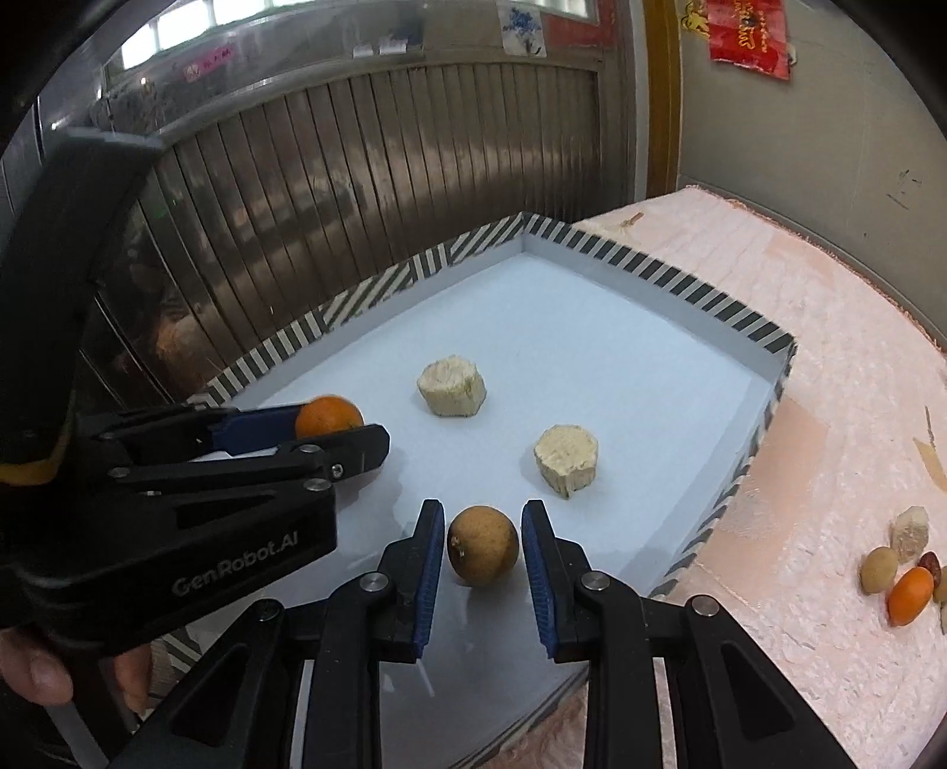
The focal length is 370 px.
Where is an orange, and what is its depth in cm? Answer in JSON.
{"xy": [327, 414], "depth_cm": 14.9}
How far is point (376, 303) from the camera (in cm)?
22.7
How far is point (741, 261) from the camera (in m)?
0.268
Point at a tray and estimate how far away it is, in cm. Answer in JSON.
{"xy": [577, 329], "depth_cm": 21.4}
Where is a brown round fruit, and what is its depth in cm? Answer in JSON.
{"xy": [481, 535], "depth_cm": 11.3}
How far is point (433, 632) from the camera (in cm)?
11.9
